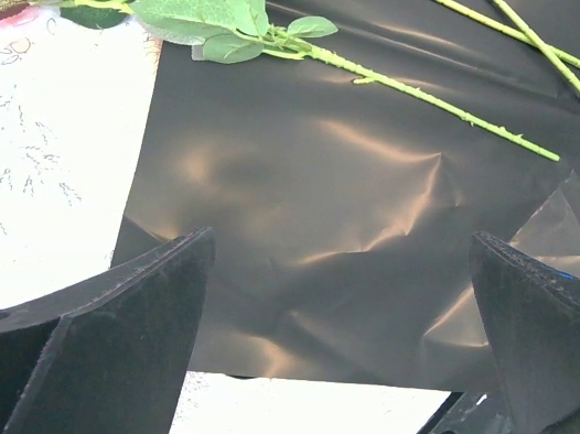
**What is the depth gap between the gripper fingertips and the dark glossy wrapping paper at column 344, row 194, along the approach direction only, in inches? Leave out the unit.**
4.6

